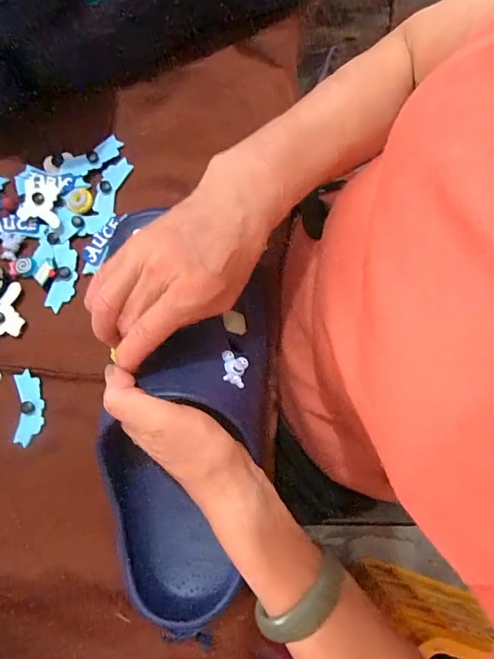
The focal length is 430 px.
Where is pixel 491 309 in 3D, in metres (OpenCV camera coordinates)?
(0.108, -0.008, 0.184)

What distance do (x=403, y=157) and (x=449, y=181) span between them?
0.04 m

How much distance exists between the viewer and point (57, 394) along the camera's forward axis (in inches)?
14.95

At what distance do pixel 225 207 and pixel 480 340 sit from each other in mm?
160

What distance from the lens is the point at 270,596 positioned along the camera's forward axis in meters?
0.25

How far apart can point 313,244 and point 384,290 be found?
0.14 metres

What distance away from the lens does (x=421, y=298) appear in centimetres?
21.2

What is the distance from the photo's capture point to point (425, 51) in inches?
11.86

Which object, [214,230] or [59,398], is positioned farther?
[59,398]

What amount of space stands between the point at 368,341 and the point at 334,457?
0.17m

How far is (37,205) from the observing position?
1.347 feet

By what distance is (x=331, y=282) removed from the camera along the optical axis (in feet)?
1.00

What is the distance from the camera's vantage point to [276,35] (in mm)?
437

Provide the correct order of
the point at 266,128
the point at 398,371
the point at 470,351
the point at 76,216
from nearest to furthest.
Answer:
the point at 470,351 → the point at 398,371 → the point at 266,128 → the point at 76,216

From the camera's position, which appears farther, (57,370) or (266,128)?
(57,370)

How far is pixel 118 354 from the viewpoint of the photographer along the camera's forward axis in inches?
10.34

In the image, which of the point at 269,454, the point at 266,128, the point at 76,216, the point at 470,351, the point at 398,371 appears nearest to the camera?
the point at 470,351

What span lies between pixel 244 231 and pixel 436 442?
0.16 m

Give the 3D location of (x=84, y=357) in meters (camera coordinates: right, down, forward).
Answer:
(-0.142, 0.027, 0.385)

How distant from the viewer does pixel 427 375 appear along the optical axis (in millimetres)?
203

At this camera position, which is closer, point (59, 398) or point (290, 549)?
point (290, 549)

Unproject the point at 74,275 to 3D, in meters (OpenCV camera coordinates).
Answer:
(-0.156, -0.047, 0.402)

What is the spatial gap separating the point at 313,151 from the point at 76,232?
0.772 ft
